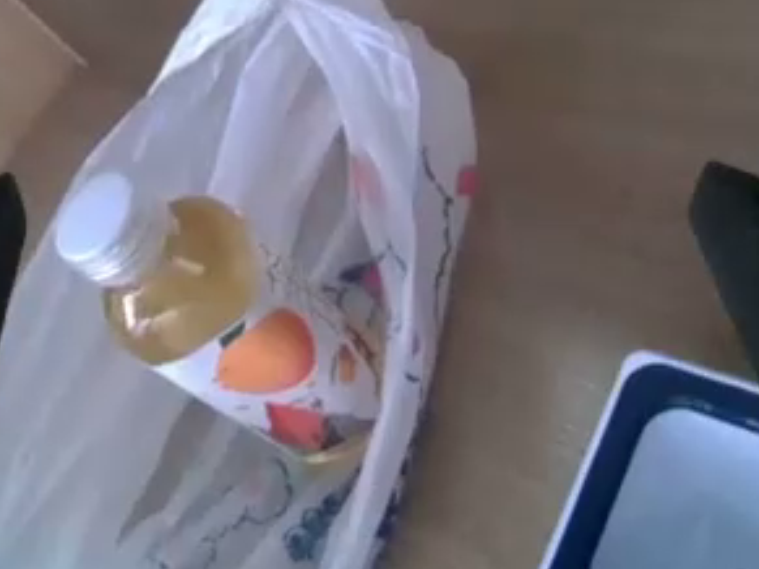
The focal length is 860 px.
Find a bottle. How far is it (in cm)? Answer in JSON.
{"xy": [215, 309], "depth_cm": 31.2}
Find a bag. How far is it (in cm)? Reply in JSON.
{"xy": [163, 557], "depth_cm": 41.2}
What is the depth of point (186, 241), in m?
0.309
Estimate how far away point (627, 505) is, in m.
0.258
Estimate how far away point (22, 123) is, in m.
0.719
